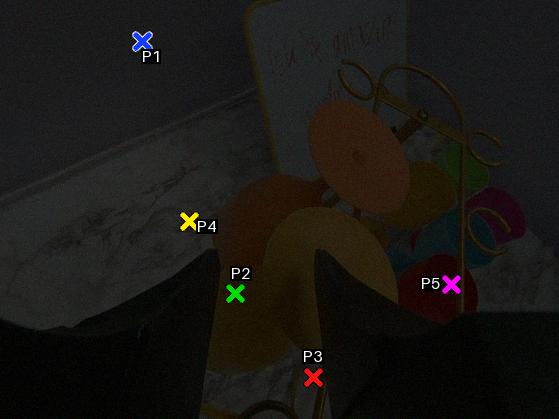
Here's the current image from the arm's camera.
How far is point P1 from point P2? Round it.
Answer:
34 centimetres
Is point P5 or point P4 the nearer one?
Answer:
point P5
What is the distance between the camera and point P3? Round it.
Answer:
48 centimetres
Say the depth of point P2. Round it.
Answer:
22 centimetres
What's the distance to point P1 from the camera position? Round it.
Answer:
40 centimetres
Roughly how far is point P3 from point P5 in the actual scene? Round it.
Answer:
23 centimetres
